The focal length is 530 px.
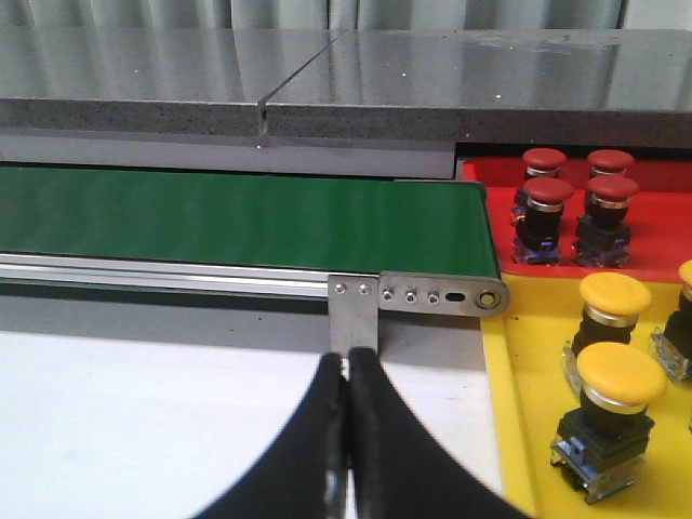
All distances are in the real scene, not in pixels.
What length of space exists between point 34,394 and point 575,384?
34.7 cm

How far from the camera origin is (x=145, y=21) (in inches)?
49.90

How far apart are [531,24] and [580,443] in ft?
3.57

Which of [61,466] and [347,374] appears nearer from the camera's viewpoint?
[347,374]

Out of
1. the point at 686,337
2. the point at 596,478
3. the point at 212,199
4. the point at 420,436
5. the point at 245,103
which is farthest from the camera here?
the point at 245,103

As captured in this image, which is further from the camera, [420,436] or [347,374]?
[347,374]

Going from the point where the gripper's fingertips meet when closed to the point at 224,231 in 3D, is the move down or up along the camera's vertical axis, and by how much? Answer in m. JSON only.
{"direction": "up", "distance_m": 0.043}

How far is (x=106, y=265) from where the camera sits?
364 mm

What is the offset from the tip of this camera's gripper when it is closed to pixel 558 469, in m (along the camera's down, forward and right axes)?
(0.088, 0.173, 0.113)

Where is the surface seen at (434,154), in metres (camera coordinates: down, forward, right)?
(-0.108, 0.617, 0.106)

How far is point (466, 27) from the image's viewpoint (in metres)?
1.18

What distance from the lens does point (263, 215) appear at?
0.41 metres

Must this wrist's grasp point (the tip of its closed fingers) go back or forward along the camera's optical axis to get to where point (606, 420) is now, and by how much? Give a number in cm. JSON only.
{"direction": "forward", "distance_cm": 13.4}

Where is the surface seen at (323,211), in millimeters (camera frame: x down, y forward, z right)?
(-28, 418, -15)

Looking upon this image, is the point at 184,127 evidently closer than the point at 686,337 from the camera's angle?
No

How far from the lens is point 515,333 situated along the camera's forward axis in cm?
38.9

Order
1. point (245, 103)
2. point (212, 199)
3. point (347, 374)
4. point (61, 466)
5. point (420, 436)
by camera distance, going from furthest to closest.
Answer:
1. point (245, 103)
2. point (212, 199)
3. point (61, 466)
4. point (347, 374)
5. point (420, 436)

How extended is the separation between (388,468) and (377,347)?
0.30 meters

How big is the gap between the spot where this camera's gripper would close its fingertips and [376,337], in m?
0.25

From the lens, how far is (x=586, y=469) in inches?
10.47

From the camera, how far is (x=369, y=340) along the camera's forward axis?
363 millimetres

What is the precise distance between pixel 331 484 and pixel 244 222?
34.8cm

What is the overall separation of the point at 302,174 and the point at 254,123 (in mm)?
88

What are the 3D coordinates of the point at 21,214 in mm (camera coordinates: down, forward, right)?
(-26, 425, -254)

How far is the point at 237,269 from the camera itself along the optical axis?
35.1 cm

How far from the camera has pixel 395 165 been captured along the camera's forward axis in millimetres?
634

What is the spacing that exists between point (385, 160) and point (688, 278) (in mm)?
369
